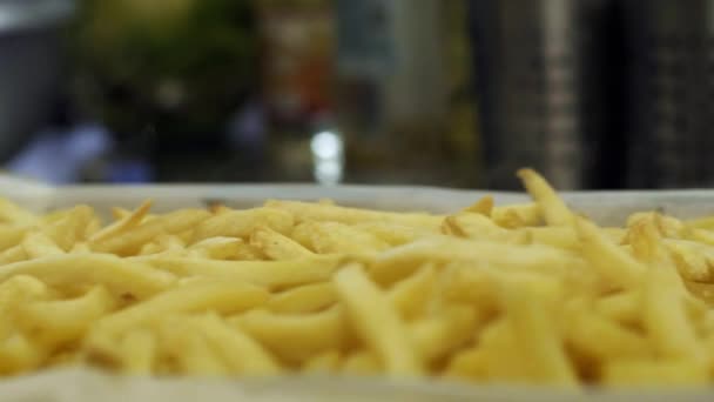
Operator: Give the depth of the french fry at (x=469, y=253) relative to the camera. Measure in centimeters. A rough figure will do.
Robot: 53 centimeters
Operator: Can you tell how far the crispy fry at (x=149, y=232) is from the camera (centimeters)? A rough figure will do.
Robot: 63 centimeters
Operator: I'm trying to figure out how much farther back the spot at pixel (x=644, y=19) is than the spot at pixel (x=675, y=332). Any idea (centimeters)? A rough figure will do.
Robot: 41 centimeters
